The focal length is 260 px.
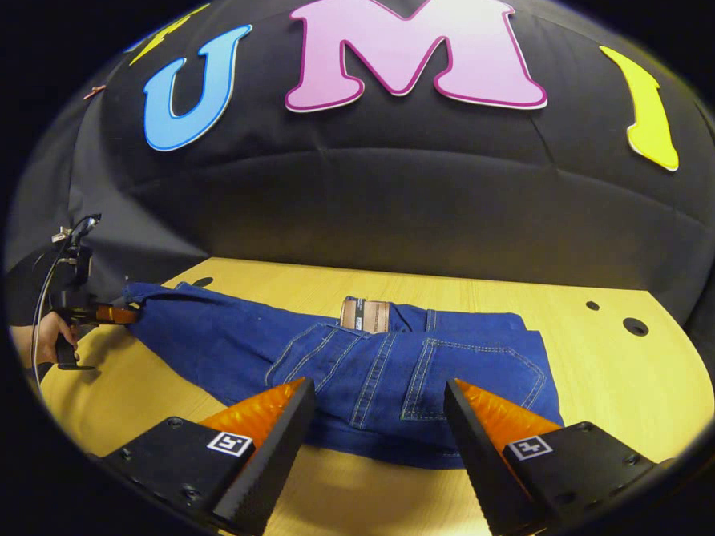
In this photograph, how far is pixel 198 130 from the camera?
39.9 centimetres

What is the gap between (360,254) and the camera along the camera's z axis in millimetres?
514

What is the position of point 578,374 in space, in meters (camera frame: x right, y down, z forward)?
(0.273, 0.150, 0.202)

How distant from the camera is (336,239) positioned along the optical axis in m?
0.504

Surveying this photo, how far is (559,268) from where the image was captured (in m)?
0.377

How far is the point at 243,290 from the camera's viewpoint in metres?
0.539

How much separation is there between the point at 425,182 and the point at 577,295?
370 mm

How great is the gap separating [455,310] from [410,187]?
23.5 centimetres

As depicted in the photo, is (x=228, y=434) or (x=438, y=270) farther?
(x=438, y=270)

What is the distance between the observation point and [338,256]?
0.535m

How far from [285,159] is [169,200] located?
461 millimetres

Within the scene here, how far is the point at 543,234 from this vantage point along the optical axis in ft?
1.158

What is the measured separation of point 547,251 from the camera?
0.368m

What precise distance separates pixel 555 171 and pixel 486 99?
16.3 centimetres

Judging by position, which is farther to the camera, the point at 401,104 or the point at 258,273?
the point at 258,273

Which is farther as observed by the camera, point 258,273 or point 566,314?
point 258,273

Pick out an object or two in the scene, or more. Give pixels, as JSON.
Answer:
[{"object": "wooden table", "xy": [610, 384]}, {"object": "back pockets", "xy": [474, 376]}]

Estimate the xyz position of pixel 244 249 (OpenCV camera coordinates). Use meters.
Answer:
(-0.292, -0.056, 0.618)
